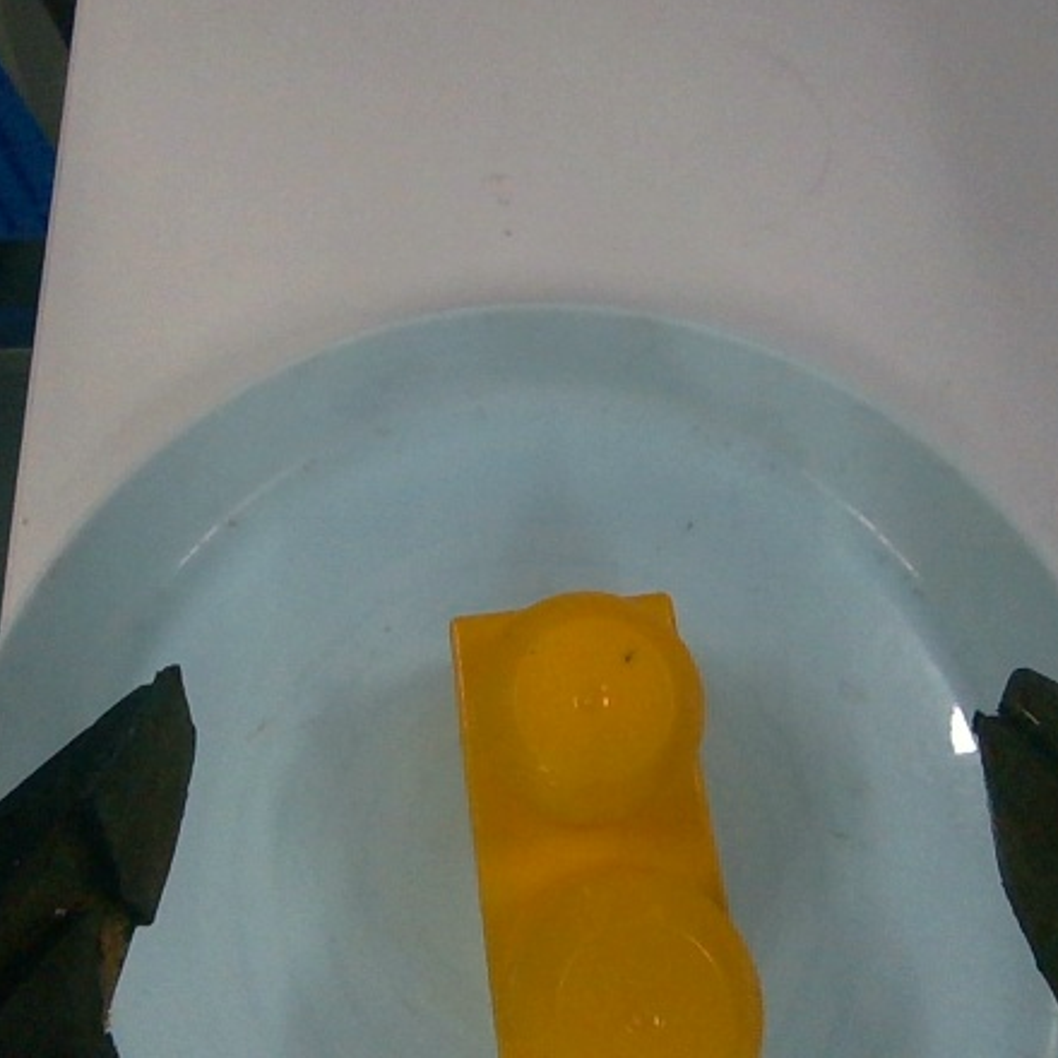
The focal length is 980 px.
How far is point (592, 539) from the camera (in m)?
0.171
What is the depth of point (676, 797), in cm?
11.1
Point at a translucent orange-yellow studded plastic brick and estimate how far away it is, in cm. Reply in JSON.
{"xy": [604, 842], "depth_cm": 11.0}
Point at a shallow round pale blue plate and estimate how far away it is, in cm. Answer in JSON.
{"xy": [287, 602], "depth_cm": 16.6}
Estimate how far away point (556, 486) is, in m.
0.174
